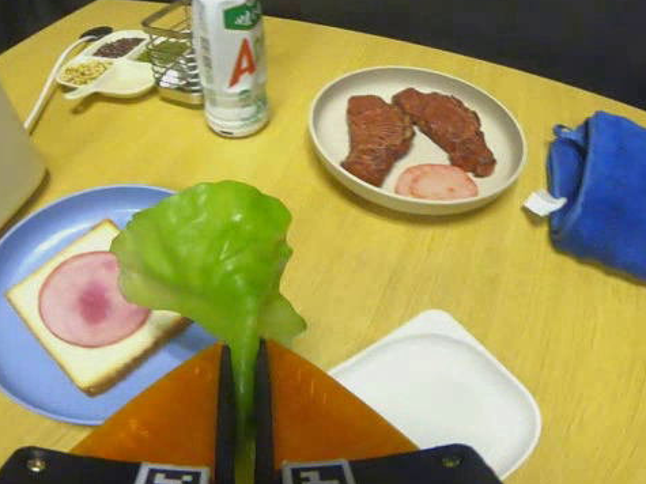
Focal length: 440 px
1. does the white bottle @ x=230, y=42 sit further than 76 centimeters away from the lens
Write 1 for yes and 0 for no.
0
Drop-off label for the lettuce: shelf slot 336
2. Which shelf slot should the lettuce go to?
Slot 336
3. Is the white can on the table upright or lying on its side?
Upright
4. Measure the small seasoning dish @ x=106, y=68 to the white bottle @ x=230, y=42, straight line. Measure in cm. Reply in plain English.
The straight-line distance between the small seasoning dish @ x=106, y=68 and the white bottle @ x=230, y=42 is 24 centimeters.
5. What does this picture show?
A gripper holds a green lettuce leaf over a wooden table set with food, dishes, a can and a cloth.
